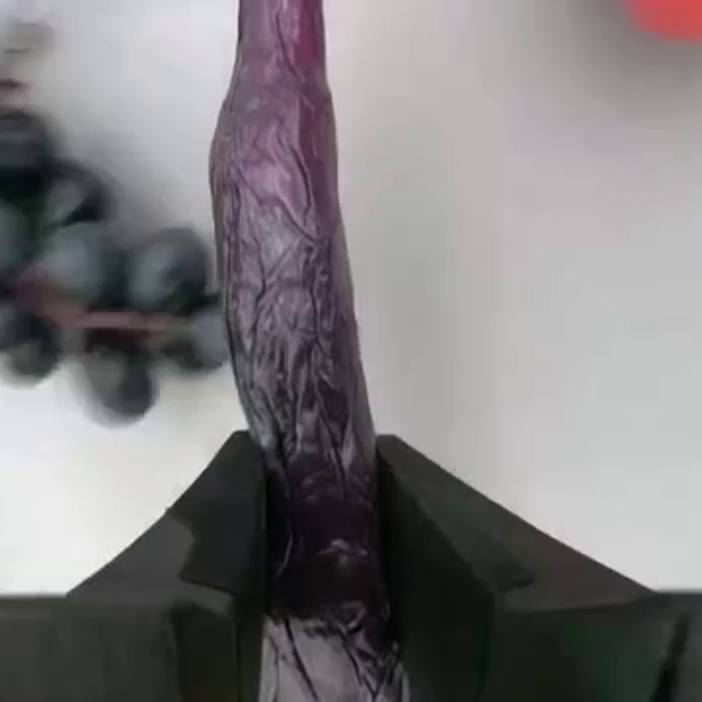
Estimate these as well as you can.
Q1. If the two were slid sideways, each keeping its distance from the camera, until they overlapped in the picture, which of the slim dark purple eggplant at pixel x=328, y=662 or the fruit at pixel x=168, y=262 would be partly hidden? Return JSON.
A1. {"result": "the fruit"}

Q2. If the fruit at pixel x=168, y=262 is going to bump into the slim dark purple eggplant at pixel x=328, y=662 by moving sideways, it has to move which way in the picture, right or left? Return JSON.
A2. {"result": "right"}

Q3. If you listed the objects in the order a Hebrew reader scans a line, which comes last, the fruit at pixel x=168, y=262 or the slim dark purple eggplant at pixel x=328, y=662? Return JSON.
A3. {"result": "the fruit"}

